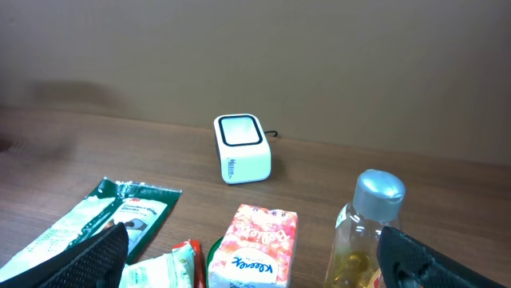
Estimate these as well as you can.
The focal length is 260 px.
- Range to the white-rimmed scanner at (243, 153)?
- ~0.442 m
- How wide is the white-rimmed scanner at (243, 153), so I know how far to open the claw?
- ~0.088 m
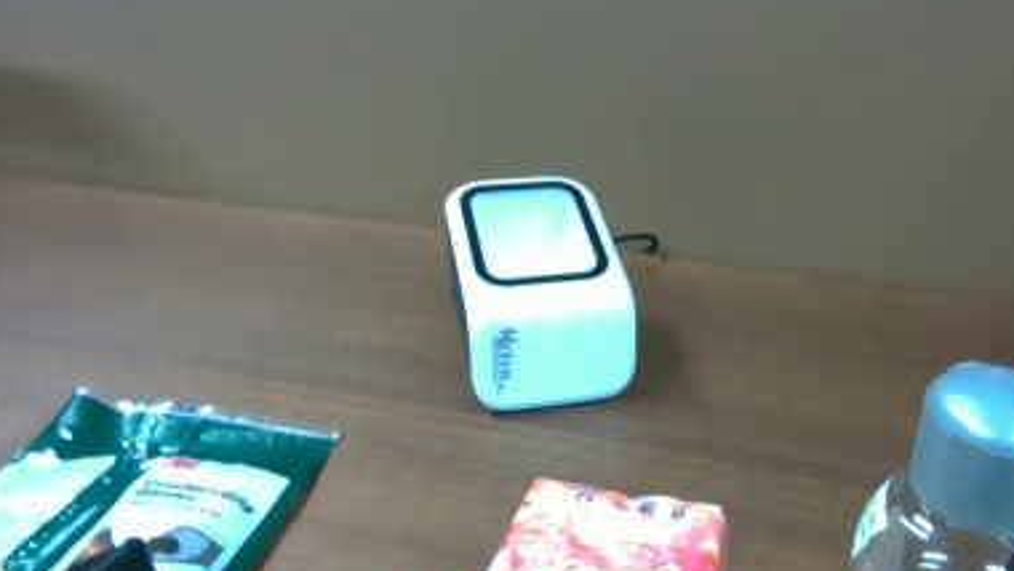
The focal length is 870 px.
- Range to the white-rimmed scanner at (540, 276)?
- ~0.456 m
